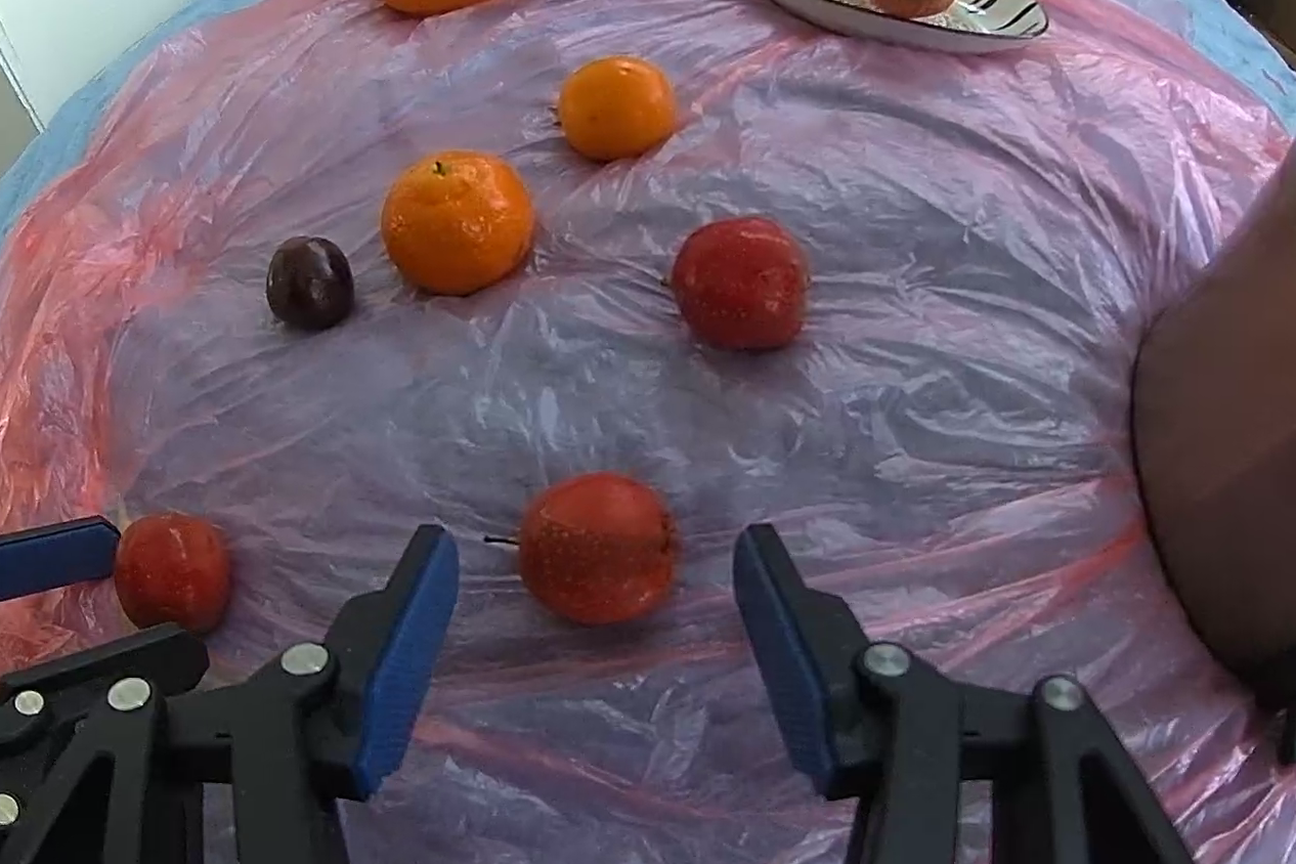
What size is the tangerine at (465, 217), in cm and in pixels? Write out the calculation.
Actual size: about 4.5 cm
Endpoints: (386, 250), (528, 193)
Size in pixels = sqrt((528 - 386)^2 + (250 - 193)^2) = 153 px
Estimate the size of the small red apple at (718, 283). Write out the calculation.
Actual size: about 3.4 cm
Endpoints: (671, 283), (807, 283)
Size in pixels = 807 - 671 = 136 px
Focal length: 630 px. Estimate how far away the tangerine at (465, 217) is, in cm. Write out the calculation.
Depth = focal length * actual size / size in pixels = 630 * 4.5 / 153 = 18.5 cm
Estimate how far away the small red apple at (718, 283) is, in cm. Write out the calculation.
Depth = focal length * actual size / size in pixels = 630 * 3.4 / 136 = 15.8 cm
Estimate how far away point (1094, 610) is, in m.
0.107
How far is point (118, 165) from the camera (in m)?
0.253
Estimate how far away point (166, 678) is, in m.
0.106
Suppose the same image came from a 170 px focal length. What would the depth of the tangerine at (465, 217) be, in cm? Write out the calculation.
Depth = focal length * actual size / size in pixels = 170 * 4.5 / 153 = 5.0 cm
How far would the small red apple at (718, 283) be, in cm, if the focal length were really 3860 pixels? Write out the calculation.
Depth = focal length * actual size / size in pixels = 3860 * 3.4 / 136 = 96.5 cm
